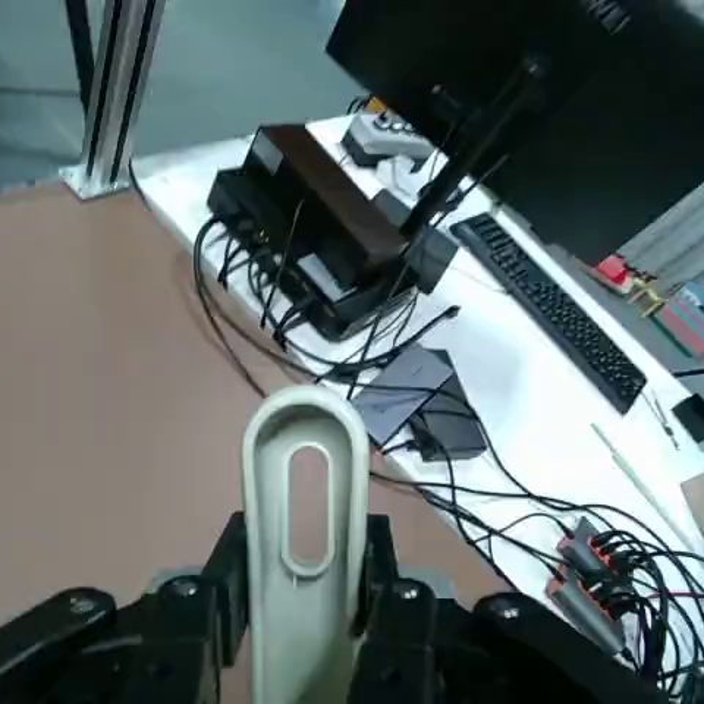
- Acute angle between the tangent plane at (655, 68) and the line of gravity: 3°
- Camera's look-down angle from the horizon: 43°
